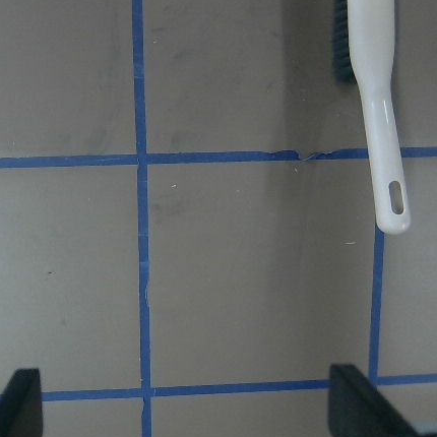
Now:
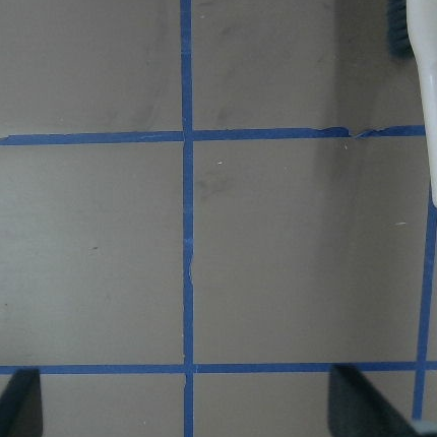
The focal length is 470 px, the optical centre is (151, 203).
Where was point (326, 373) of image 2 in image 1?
[283, 391]
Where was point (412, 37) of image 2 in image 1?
[354, 64]
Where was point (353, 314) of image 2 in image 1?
[306, 332]
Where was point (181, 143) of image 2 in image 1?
[135, 167]
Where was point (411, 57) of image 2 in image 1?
[354, 83]
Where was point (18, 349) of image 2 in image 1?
out of view
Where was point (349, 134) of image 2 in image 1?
[298, 157]
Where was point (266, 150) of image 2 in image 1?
[219, 173]
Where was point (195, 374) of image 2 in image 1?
[153, 398]
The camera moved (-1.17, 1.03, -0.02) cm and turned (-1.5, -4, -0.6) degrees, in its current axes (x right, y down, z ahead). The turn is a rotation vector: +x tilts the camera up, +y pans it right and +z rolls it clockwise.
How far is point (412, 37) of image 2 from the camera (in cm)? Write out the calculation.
In image 1: (354, 64)
Lens distortion: small
Without the rotation = (354, 64) rotated by (1.5, 4, 0.6) degrees = (398, 48)
Shift in x = 398 - 412 = -14 px
Pixels from centre = 398 - 151 = 247 px
Depth = (focal length · move right - pixels from centre · move ahead) / shift = (470 · (-1.17) - 247 · (-0.02)) / (-14) = (-549.9 - (-4.94)) / (-14) = -544.96 / (-14) = 38.9 cm
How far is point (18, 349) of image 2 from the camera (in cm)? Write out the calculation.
In image 1: out of view, so can't triangulate
Estimated depth ≈ 49.3 cm
